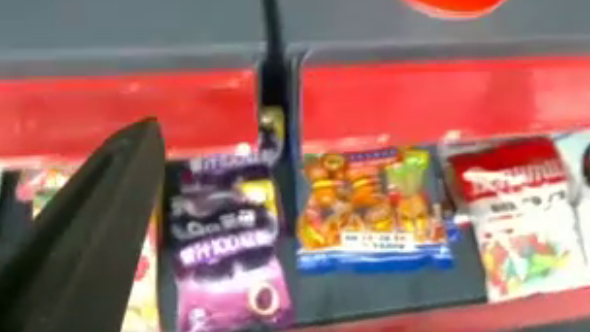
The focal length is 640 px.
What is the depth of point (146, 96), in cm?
25.4
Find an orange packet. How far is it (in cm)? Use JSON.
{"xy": [367, 208], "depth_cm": 66.2}
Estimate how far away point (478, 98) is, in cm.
28.4
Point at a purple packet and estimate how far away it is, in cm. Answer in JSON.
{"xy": [222, 259], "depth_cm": 63.3}
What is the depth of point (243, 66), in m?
0.256
